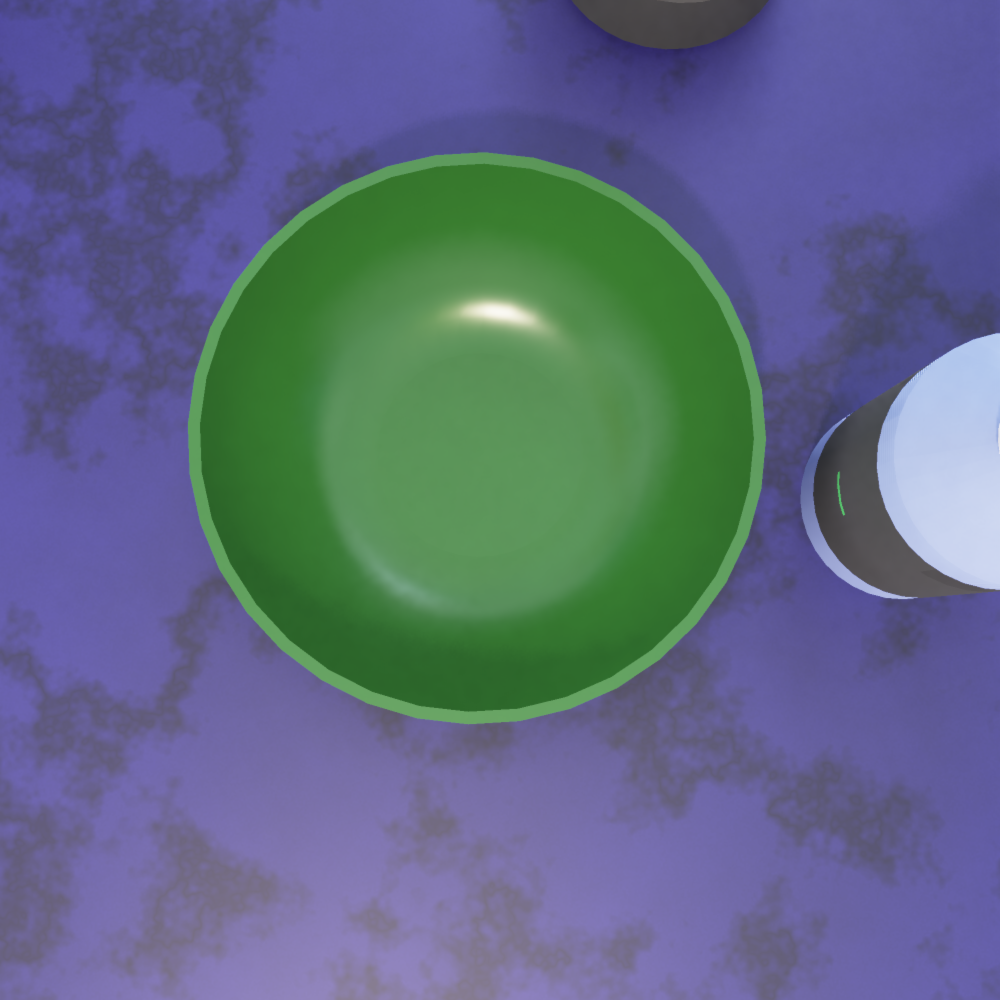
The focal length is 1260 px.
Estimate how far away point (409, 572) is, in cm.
34.9
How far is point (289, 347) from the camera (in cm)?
33.9
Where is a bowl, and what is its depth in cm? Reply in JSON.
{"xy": [476, 438], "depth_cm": 35.4}
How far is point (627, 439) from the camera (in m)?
0.351
